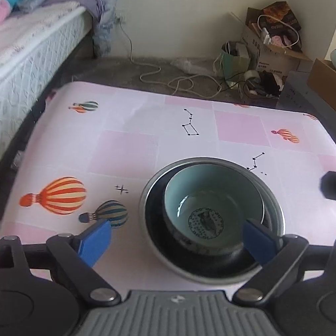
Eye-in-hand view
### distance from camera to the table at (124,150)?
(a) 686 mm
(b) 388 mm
b

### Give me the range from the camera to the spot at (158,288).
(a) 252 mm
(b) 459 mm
a

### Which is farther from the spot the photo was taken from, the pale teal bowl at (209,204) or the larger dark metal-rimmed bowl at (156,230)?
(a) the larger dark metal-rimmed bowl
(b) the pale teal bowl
b

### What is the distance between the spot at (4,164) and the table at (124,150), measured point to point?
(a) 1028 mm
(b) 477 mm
b

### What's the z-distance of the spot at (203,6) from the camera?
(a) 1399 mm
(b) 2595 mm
a

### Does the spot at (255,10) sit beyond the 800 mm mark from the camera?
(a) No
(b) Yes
b

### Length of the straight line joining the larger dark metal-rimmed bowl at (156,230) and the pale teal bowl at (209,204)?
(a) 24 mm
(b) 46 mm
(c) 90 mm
c

